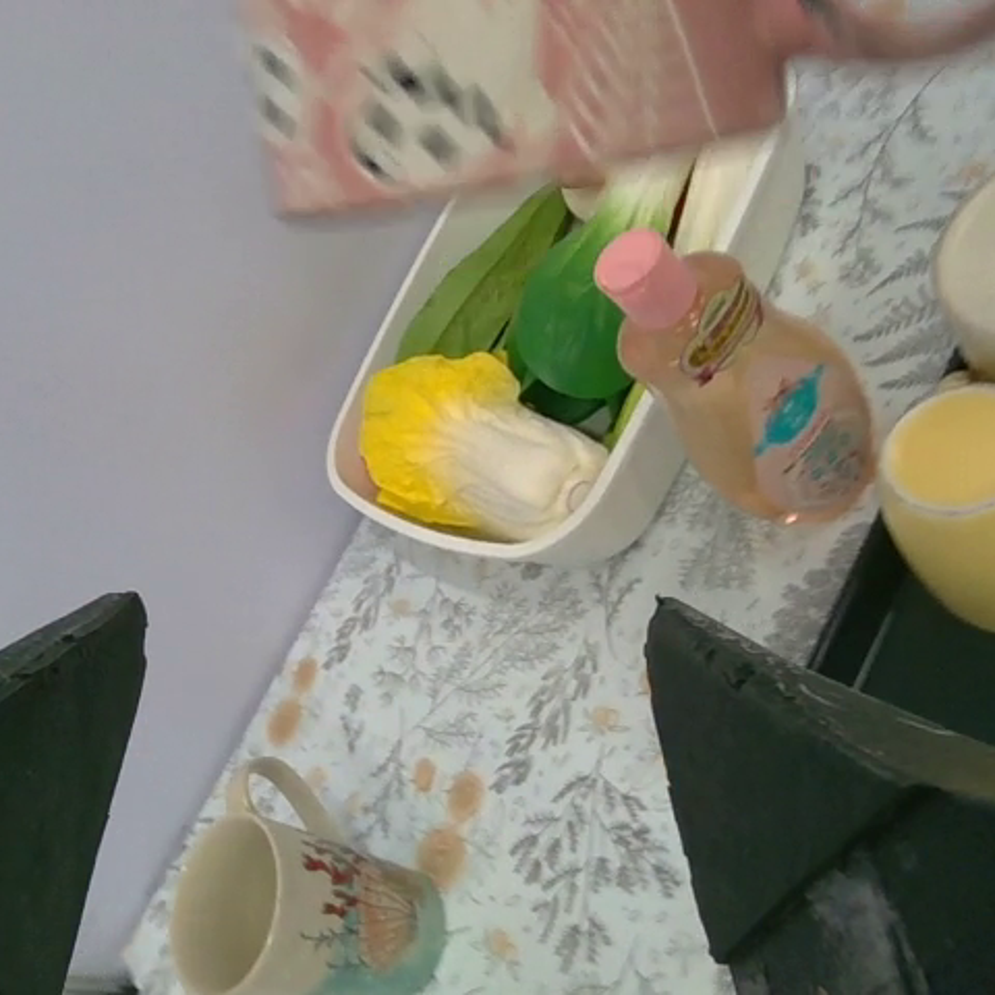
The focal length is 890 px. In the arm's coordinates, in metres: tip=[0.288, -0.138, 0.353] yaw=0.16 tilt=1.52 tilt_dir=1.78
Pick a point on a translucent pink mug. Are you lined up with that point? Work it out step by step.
Translucent pink mug: pixel (425, 94)
Spot straight below the gripper: (980, 921)
Offset right in the picture: about 0.048 m (measured in the arm's xy plane; from this camera angle, the point appears left of the landing spot)
Offset up in the picture: about 0.048 m
Picture right, in the arm's axes = (cos(yaw), sin(yaw)) = (cos(0.16), sin(0.16)) = (0.987, 0.159)
Picture up, in the arm's axes = (-sin(yaw), cos(yaw)) = (-0.159, 0.987)
Move = offset right * picture right + offset up * picture up = 0.048 * (0.987, 0.159) + 0.048 * (-0.159, 0.987) = (0.040, 0.055) m
Goal = tip + move = (0.288, -0.138) + (0.040, 0.055) = (0.328, -0.083) m
Distance to move = sqrt(0.040^2 + 0.055^2) = 0.068 m
Lined up (within 0.02 m)? 0.068 >= 0.02, so no
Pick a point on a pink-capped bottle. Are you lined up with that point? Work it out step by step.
Pink-capped bottle: pixel (749, 374)
Spot straight below the gripper: (980, 921)
Offset right in the picture: about 0.014 m (measured in the arm's xy plane; from this camera angle, the point appears left of the landing spot)
Offset up in the picture: about 0.197 m
Picture right, in the arm's axes = (cos(yaw), sin(yaw)) = (cos(0.16), sin(0.16)) = (0.987, 0.159)
Picture up, in the arm's axes = (-sin(yaw), cos(yaw)) = (-0.159, 0.987)
Move = offset right * picture right + offset up * picture up = 0.014 * (0.987, 0.159) + 0.197 * (-0.159, 0.987) = (-0.018, 0.197) m
Goal = tip + move = (0.288, -0.138) + (-0.018, 0.197) = (0.270, 0.059) m
Distance to move = sqrt((-0.018)^2 + 0.197^2) = 0.198 m
Lined up (within 0.02 m)? 0.198 >= 0.02, so no
